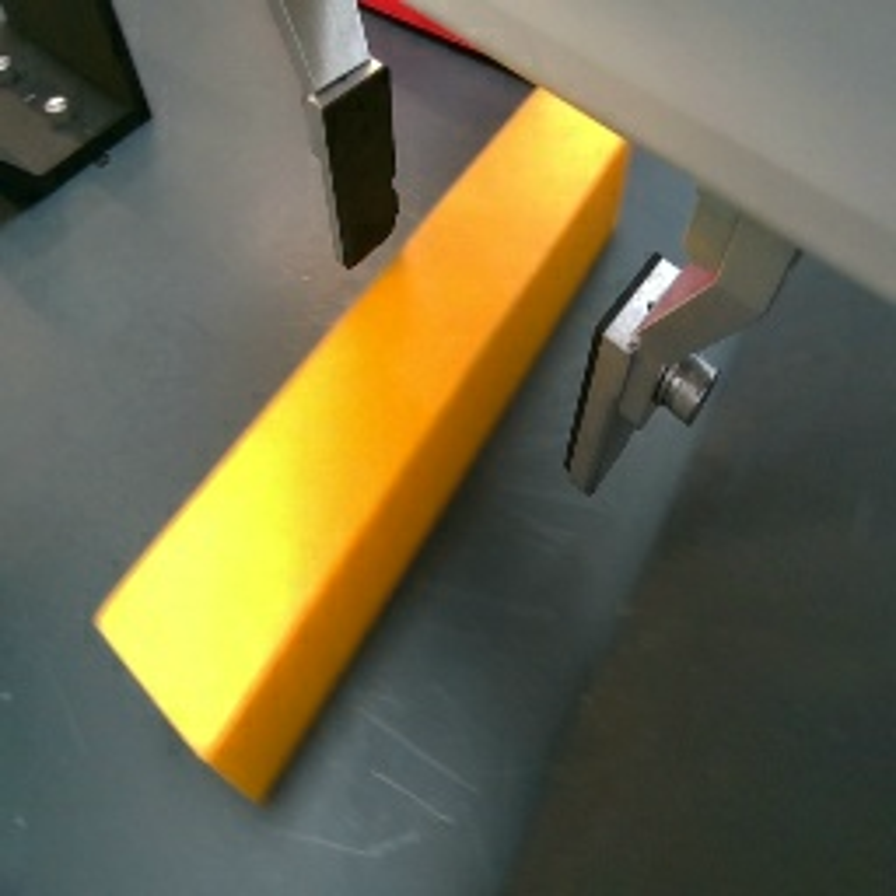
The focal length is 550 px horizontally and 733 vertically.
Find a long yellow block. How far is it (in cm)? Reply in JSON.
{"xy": [246, 610], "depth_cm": 11.6}
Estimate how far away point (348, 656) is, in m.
0.146
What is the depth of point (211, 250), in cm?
22.3
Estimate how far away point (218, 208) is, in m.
0.234
